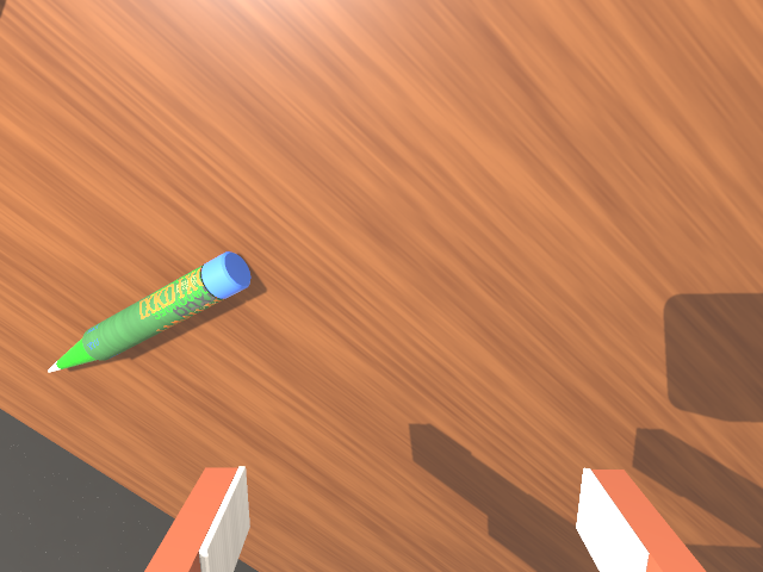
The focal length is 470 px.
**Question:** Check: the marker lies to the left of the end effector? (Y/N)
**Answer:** Y.

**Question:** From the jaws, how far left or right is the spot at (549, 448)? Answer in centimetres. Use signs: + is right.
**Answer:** +8.0

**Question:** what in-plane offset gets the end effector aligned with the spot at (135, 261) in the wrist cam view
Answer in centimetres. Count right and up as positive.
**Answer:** -12.9, +4.8

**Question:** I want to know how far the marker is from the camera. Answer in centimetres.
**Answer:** 21.8

